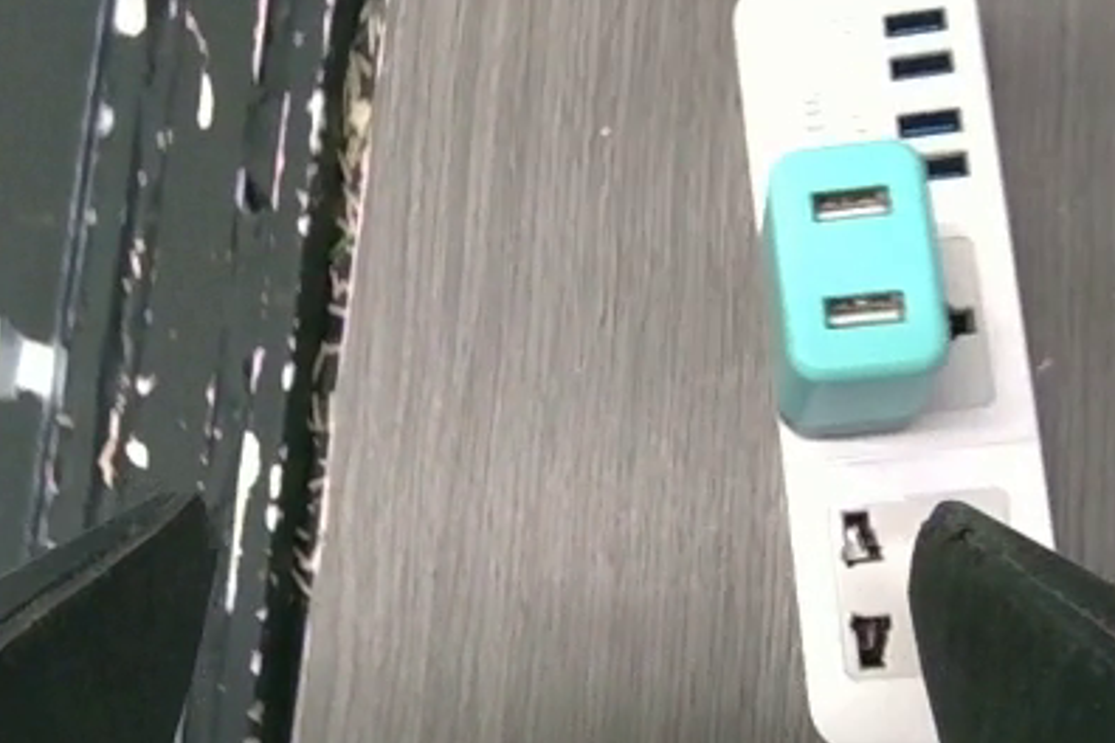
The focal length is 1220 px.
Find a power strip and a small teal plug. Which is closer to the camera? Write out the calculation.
Power strip: at (857, 29), depth ≈ 24.8 cm
Small teal plug: at (848, 226), depth ≈ 19.5 cm
Comparison: 19.5 < 24.8
Answer: small teal plug
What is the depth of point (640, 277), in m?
0.279
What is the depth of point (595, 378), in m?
0.276
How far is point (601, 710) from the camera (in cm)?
26.5
